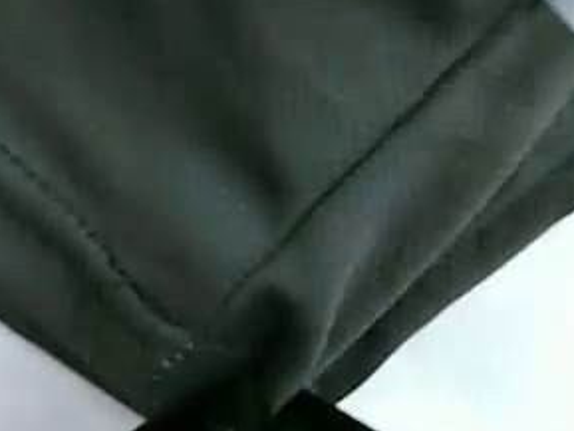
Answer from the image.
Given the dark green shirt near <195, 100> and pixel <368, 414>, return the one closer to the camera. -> dark green shirt near <195, 100>
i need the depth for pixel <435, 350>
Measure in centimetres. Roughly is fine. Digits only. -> 14
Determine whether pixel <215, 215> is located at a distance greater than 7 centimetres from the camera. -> Yes.
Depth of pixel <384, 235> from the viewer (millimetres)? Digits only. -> 128
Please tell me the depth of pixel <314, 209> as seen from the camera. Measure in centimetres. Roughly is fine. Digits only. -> 13
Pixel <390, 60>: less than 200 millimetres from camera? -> Yes.
